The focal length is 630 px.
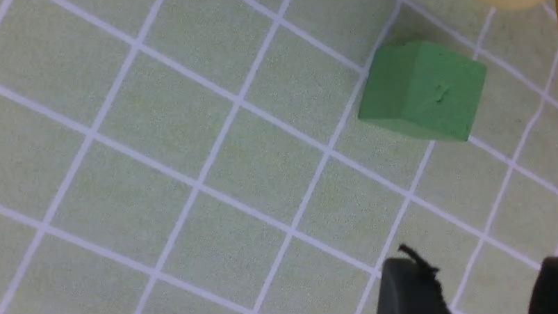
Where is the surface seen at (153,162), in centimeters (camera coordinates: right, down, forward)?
(-5.0, 0.2, 24.8)

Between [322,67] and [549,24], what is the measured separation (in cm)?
13.4

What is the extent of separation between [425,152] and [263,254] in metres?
0.094

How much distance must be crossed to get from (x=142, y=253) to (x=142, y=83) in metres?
0.068

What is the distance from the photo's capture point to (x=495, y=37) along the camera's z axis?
31.8cm

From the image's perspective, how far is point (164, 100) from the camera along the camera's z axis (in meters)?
0.249

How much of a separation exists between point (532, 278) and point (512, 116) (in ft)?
0.744

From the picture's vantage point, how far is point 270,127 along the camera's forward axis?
0.269 m

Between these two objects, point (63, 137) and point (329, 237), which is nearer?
point (63, 137)

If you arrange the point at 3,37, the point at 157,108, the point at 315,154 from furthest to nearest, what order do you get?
the point at 315,154 > the point at 157,108 > the point at 3,37

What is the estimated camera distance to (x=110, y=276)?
24.3 cm

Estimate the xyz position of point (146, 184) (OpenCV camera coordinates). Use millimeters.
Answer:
(-53, 11, 248)

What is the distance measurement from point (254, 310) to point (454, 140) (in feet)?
0.366

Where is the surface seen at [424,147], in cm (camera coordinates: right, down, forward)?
(6.9, -0.5, 30.4)

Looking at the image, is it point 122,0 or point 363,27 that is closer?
point 122,0

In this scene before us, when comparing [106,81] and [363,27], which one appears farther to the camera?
[363,27]

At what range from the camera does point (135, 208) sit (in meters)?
0.246

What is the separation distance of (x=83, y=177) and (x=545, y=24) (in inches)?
9.59

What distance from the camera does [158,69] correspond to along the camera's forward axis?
0.248 meters

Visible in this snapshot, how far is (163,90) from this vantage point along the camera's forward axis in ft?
0.816

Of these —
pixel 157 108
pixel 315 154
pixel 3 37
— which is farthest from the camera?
pixel 315 154

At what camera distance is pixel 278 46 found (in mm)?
269
